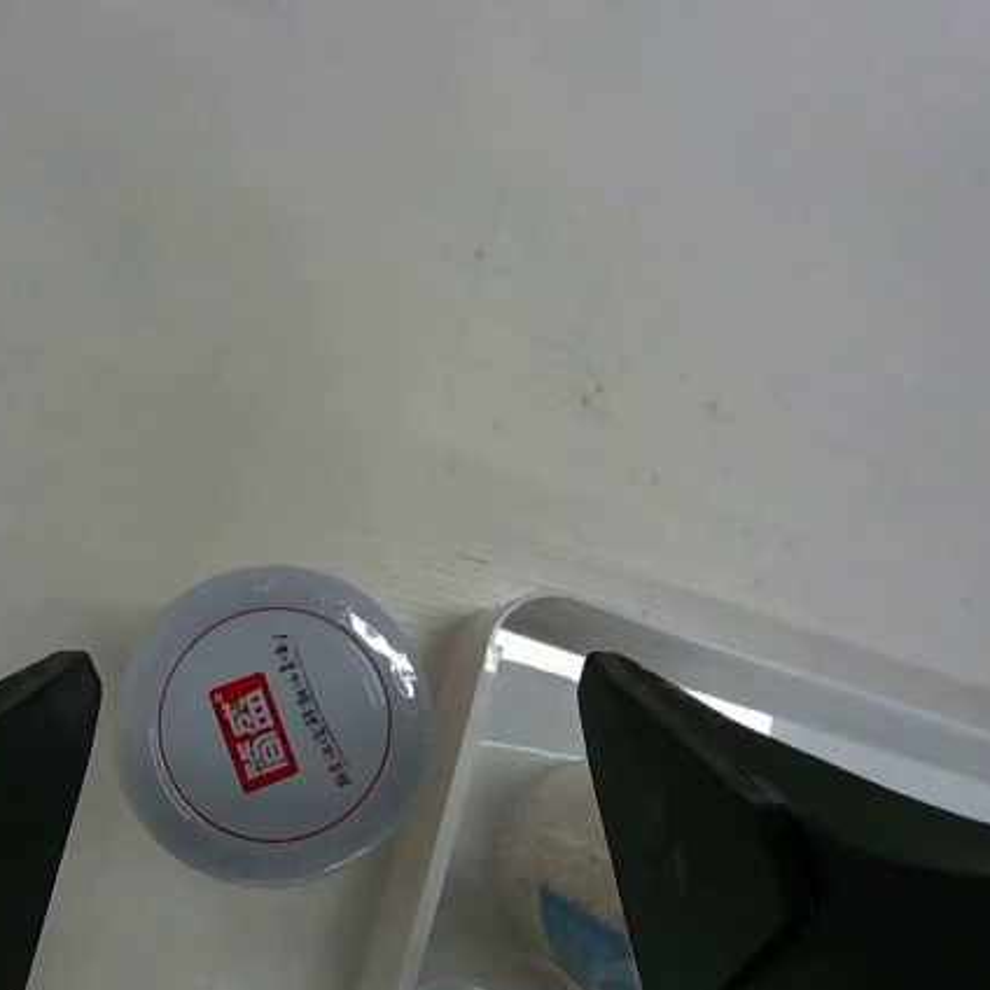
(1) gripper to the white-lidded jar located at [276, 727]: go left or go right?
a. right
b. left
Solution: b
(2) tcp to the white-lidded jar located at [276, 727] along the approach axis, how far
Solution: 0.5 centimeters
